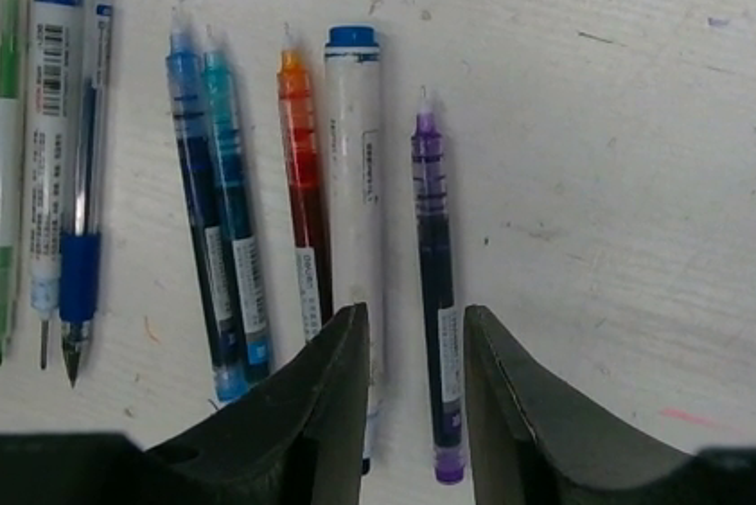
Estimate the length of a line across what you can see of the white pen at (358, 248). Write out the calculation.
Physical size ≈ 1.5 cm
Edges: (330, 249), (381, 248)
Size in the image = sqrt((381 - 330)^2 + (249 - 248)^2) = 51 px
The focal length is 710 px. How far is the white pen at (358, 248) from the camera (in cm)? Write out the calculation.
Distance from the camera = focal length * physical size / size in the image = 710 * 1.5 / 51 = 20.9 cm
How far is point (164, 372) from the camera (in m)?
0.23
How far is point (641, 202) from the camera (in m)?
0.20
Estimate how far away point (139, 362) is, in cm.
23.5
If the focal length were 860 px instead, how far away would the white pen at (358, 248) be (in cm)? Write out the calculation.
Distance from the camera = focal length * physical size / size in the image = 860 * 1.5 / 51 = 25.3 cm
